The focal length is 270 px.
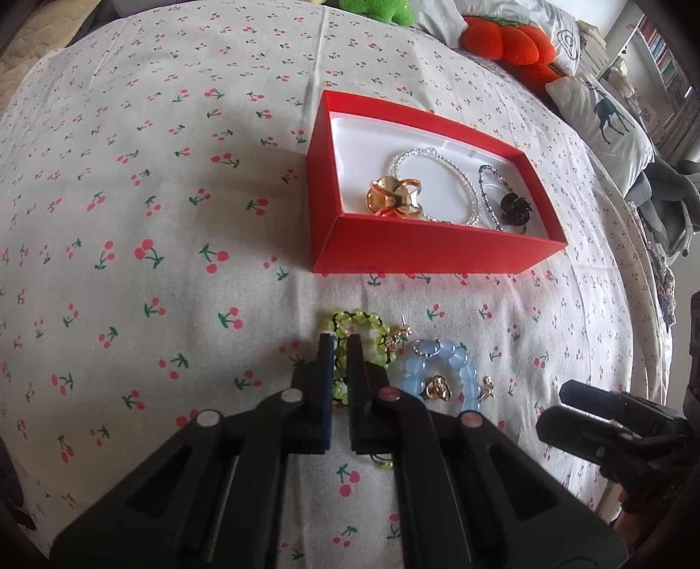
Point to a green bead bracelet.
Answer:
[371,322]

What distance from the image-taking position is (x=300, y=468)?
0.330ft

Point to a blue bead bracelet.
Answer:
[464, 367]

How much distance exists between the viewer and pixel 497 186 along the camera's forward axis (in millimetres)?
172

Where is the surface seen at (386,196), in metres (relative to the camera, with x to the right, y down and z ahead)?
(0.021, -0.036, 0.117)

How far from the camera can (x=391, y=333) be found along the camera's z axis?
144mm

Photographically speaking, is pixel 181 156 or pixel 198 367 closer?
pixel 198 367

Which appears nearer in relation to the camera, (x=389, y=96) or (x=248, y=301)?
(x=248, y=301)

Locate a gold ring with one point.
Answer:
[440, 388]

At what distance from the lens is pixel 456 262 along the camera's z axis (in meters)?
0.152

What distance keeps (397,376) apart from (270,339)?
0.069 metres

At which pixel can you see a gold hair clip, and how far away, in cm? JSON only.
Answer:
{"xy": [396, 197], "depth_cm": 11.6}

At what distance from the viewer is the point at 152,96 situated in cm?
15.5

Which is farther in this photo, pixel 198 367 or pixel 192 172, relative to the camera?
pixel 192 172

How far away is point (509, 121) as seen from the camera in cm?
30.3

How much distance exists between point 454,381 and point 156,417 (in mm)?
160

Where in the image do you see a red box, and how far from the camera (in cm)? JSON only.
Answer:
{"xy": [407, 252], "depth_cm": 13.4}

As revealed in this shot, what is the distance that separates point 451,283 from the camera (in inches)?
6.55

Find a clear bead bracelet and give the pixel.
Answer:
(460, 174)

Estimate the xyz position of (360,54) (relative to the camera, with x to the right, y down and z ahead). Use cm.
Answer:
(2.6, -26.4, 24.1)

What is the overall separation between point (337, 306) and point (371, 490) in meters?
0.101

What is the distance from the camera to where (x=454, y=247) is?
0.434ft

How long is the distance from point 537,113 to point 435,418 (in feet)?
1.857
